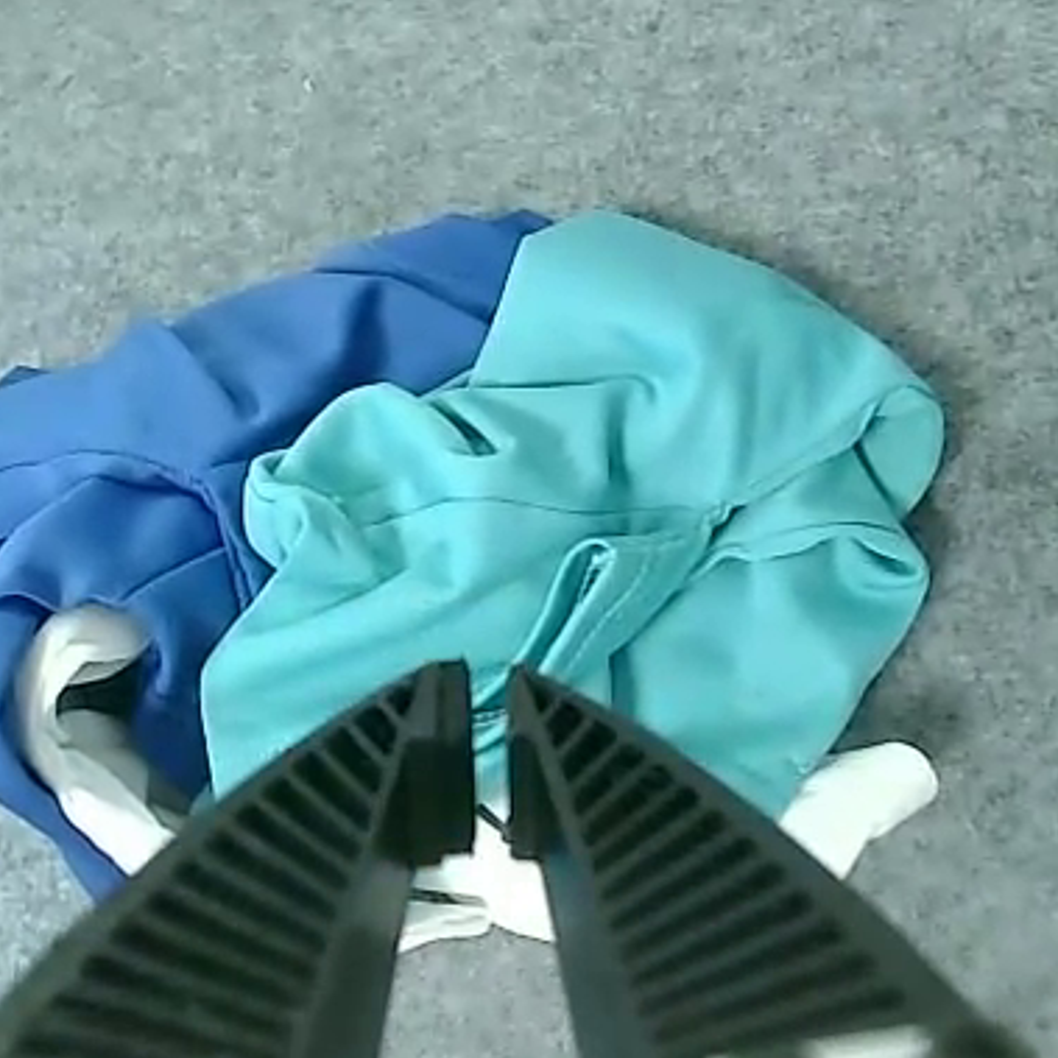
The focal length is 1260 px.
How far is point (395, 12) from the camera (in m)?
0.427
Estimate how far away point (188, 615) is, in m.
0.287
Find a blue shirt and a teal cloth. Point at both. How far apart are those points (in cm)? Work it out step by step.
Blue shirt: pixel (93, 478), depth ≈ 30.4 cm
Teal cloth: pixel (671, 473), depth ≈ 30.0 cm
Difference across the image ≈ 13.9 cm
Depth difference = 30.4 − 30.0 = 0.4 cm
Total distance = √(difference across the image² + depth difference²) = √(13.9² + 0.4²) = 13.9 cm
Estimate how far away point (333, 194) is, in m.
0.417
